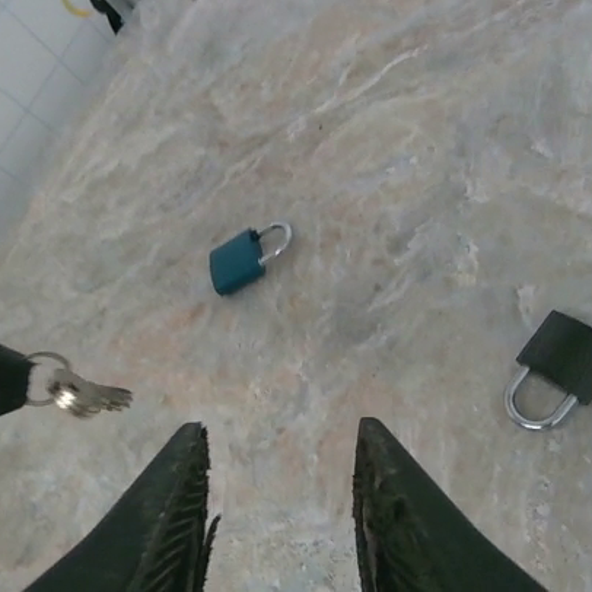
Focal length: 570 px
The longest side of the small dark padlock at [570, 355] is approximately 4.9 centimeters.
The z-distance from the camera to the small dark padlock at [570, 355] is 23.3 centimeters.
